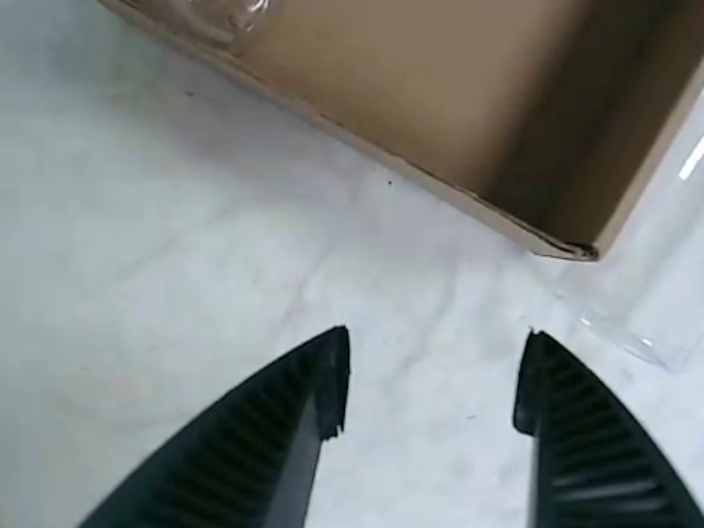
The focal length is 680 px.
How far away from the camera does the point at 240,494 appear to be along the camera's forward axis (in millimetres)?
94

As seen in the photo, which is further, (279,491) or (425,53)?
(425,53)

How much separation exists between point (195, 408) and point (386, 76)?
0.410ft

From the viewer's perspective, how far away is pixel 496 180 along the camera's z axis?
0.729 feet

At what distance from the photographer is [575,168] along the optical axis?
22.0cm

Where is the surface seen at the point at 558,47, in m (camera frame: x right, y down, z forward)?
(0.068, -0.071, 0.223)

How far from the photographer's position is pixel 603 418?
107 mm

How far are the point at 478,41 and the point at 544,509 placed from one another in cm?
17.3

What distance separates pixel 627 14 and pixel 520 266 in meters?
0.090

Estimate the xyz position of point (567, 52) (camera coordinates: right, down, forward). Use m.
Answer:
(0.071, -0.070, 0.223)

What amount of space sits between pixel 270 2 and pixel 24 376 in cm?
14.4

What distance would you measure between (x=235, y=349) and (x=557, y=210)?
4.44 inches

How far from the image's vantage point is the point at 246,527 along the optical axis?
8.8 cm

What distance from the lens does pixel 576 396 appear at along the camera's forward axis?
0.373 ft

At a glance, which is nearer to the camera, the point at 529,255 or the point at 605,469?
the point at 605,469

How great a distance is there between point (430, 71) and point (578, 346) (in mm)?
103

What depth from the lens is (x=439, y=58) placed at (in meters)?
0.224

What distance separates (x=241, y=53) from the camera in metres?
0.225

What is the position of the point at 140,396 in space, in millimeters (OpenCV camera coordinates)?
(-68, 43, 225)

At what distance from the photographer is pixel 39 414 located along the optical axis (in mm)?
225
